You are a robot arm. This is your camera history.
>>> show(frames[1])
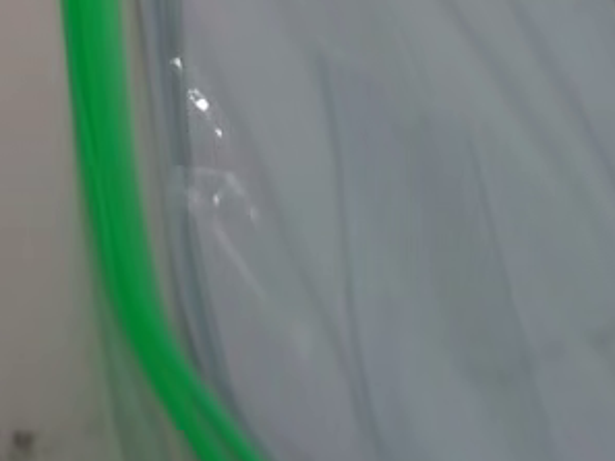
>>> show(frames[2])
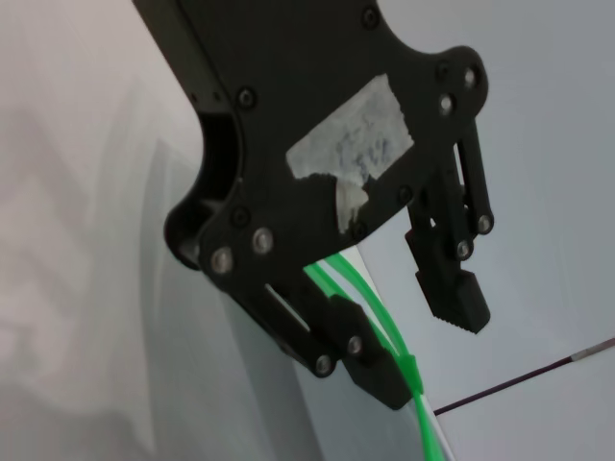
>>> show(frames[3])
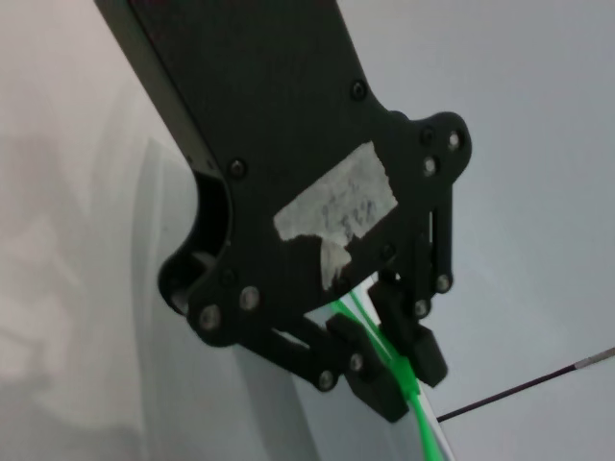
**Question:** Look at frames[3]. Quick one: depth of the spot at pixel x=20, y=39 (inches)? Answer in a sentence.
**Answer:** In camera coordinates, the spot at pixel x=20, y=39 has a depth of 12 inches.

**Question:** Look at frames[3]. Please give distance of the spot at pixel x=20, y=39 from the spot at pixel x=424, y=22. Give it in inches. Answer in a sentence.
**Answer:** The spot at pixel x=424, y=22 lies at a distance from the spot at pixel x=20, y=39 of about 12 inches.

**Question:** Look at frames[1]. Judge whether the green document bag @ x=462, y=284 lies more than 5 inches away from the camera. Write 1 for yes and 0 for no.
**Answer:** 1

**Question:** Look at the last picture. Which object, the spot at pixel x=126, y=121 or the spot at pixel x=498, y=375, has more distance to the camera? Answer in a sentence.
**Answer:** Between the spot at pixel x=126, y=121 and the spot at pixel x=498, y=375, the object deeper in the scene is the spot at pixel x=498, y=375.

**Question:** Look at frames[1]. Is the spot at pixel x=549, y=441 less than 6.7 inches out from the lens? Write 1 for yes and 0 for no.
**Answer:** 0

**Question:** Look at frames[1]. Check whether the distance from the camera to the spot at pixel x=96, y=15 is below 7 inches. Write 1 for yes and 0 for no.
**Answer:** 0

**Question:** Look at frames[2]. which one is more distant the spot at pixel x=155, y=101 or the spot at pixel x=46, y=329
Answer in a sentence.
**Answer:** Of the spot at pixel x=155, y=101 and the spot at pixel x=46, y=329, the more remote from the camera is the spot at pixel x=155, y=101.

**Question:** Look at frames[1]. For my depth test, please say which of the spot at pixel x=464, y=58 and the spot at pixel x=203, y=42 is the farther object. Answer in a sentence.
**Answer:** Of the spot at pixel x=464, y=58 and the spot at pixel x=203, y=42, the more distant from the viewpoint is the spot at pixel x=464, y=58.

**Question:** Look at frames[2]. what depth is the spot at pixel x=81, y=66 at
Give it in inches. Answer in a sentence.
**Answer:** The spot at pixel x=81, y=66 appears at a camera distance of 13 inches.

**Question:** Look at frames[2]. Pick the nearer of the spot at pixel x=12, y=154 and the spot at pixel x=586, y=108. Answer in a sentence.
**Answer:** Comparing how far the spot at pixel x=12, y=154 and the spot at pixel x=586, y=108 are from the camera, the nearer is the spot at pixel x=12, y=154.

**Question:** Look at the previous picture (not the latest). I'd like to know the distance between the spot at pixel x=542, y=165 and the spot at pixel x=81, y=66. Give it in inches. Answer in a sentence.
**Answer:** From the spot at pixel x=542, y=165 to the spot at pixel x=81, y=66 it is 12 inches.

